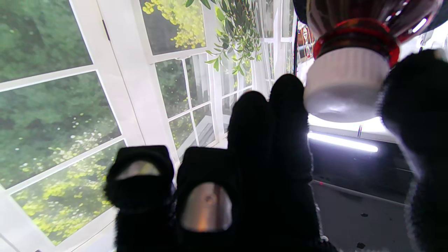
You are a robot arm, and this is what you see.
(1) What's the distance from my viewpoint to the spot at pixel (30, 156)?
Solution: 0.34 m
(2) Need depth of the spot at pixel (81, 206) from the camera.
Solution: 0.43 m
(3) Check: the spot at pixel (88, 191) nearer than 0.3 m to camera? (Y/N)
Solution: N
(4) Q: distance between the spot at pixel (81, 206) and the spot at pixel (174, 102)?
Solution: 0.34 m
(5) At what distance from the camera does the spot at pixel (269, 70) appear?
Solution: 1.04 m
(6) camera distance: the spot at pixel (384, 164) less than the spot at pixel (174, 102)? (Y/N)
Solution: N
